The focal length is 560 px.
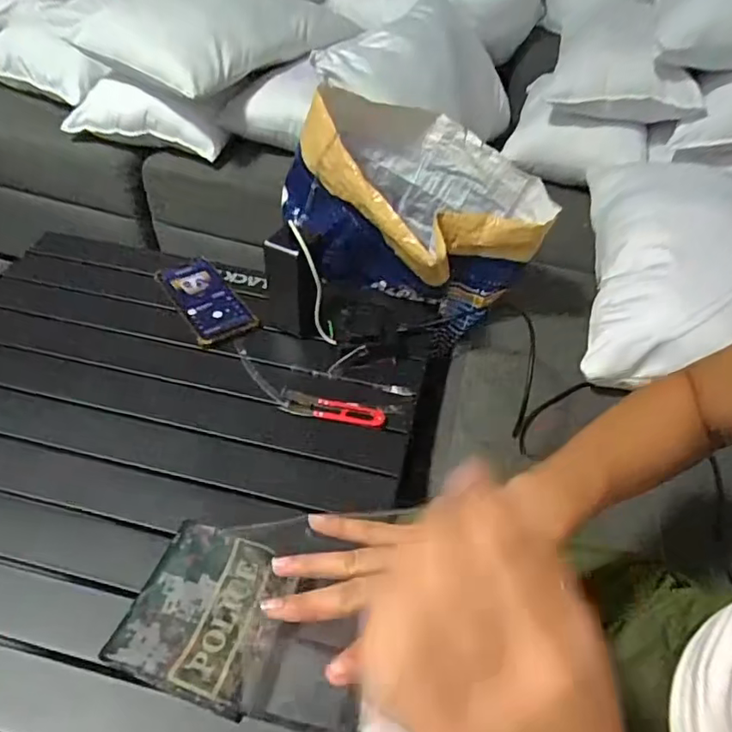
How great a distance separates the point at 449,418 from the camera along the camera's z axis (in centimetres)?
69.3

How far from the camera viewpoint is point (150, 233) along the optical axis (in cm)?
124.1

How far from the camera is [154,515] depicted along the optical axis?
21.17 inches

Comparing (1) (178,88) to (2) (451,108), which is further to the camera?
(2) (451,108)

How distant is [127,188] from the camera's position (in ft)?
3.943

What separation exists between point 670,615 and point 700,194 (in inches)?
25.96

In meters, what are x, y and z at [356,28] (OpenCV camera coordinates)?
(-0.021, -0.719, 1.202)

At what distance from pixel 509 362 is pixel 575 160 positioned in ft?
1.800

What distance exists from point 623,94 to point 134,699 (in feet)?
3.506

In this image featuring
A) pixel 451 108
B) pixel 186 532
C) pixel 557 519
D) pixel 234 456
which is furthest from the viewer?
pixel 451 108

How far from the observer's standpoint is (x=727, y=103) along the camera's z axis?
91.6 cm

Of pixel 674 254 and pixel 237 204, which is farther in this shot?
pixel 237 204

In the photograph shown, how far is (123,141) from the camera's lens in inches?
44.54

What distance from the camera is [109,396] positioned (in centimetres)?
63.6

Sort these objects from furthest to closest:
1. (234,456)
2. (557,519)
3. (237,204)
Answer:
(237,204) → (234,456) → (557,519)

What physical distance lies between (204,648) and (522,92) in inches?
51.90

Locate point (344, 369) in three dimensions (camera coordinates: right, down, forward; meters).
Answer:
(-0.026, 0.004, 0.676)

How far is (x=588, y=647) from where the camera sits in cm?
21.4

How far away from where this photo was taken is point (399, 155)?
30.91 inches

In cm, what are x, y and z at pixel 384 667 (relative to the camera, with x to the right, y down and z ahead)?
(0.7, 10.9, 20.4)

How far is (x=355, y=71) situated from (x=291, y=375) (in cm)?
57.2

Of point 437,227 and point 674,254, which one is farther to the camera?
point 674,254

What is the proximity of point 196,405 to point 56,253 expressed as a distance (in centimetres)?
36.1
